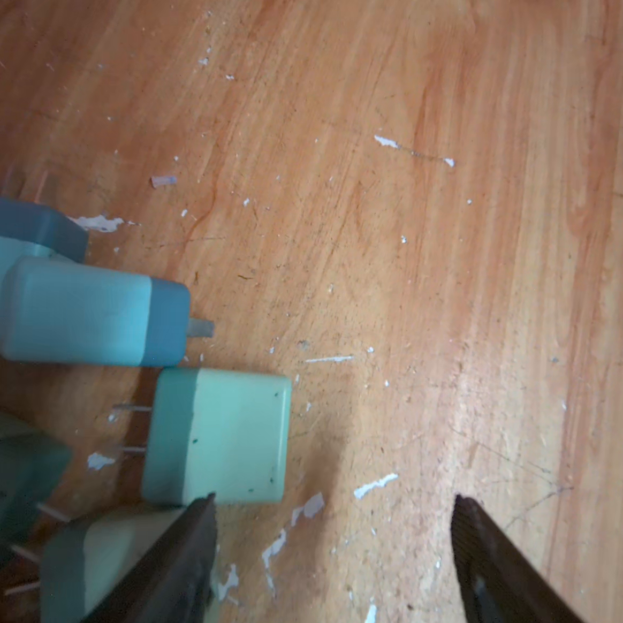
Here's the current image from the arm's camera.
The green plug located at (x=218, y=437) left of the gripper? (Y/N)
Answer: Y
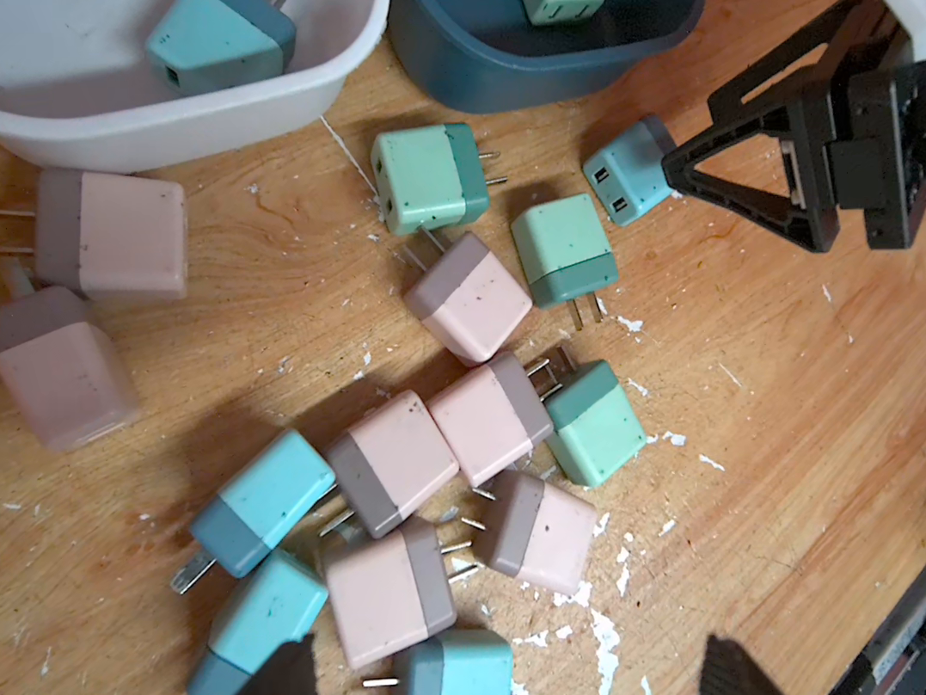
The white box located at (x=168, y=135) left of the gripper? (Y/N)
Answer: Y
